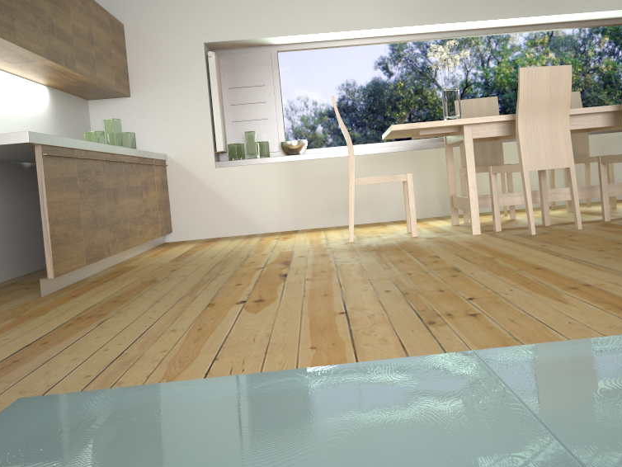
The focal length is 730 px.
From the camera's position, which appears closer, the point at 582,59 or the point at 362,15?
the point at 362,15

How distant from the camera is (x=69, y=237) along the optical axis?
3968 millimetres

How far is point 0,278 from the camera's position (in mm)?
4600

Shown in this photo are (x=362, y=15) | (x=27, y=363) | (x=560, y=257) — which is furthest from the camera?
(x=362, y=15)

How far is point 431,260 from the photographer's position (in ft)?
12.0

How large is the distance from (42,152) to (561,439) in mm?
3094

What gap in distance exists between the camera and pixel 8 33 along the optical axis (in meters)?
4.01

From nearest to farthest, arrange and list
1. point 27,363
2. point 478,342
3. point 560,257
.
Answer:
point 478,342
point 27,363
point 560,257

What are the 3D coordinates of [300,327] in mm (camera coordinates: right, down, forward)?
(-31, 293, 2329)

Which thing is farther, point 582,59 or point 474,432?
point 582,59

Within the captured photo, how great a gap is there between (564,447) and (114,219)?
4.08m

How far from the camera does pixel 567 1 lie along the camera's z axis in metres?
6.62

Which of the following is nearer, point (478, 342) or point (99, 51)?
point (478, 342)

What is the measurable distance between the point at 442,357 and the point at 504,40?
19.5 ft

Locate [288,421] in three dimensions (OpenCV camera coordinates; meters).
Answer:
(-0.04, 0.36, 1.44)

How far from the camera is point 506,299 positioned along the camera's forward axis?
2444 millimetres

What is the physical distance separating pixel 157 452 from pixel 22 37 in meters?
3.50

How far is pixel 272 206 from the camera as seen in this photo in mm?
6759

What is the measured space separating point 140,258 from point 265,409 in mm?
3987

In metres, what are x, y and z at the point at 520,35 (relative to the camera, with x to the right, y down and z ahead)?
(2.09, -1.96, 7.07)

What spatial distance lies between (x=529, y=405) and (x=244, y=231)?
551cm

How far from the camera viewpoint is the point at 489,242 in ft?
13.9

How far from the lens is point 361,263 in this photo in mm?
3800
